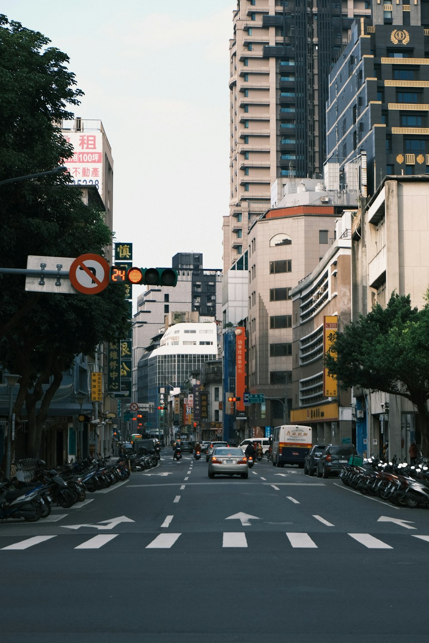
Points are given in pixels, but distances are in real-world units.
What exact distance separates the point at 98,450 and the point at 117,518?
59.3m

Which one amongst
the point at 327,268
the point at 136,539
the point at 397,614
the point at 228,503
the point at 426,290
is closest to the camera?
the point at 397,614

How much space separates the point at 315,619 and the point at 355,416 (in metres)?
57.7

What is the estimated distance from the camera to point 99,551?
13.9 metres

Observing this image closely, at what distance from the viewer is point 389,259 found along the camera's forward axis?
172 feet

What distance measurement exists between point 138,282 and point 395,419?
128 feet

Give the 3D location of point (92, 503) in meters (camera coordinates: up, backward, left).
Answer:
(-5.14, -25.53, 3.44)

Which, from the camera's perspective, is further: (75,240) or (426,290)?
(426,290)

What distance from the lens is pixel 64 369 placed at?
34.0m

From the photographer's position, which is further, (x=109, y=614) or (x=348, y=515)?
(x=348, y=515)

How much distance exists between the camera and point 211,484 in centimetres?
3347

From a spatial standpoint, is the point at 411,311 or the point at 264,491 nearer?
the point at 264,491

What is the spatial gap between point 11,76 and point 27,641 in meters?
15.2

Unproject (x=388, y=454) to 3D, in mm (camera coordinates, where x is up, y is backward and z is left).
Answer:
(-7469, -50812, -9778)

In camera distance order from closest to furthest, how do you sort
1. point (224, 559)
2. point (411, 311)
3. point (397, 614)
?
point (397, 614)
point (224, 559)
point (411, 311)

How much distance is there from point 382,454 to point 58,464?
20979 millimetres

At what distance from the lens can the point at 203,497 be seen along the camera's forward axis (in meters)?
26.7

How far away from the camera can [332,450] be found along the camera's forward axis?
40219 mm

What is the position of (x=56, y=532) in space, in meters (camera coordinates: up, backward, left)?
(-4.10, -17.59, 3.07)

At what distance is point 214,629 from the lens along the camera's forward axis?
7734 mm

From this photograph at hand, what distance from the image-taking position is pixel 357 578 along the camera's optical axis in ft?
35.4

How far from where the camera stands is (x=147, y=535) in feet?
55.1

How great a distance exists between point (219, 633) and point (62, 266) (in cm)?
976
